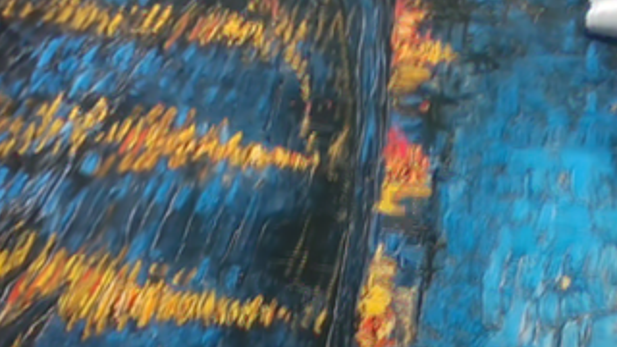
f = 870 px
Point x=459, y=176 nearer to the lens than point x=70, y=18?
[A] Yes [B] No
[A] Yes
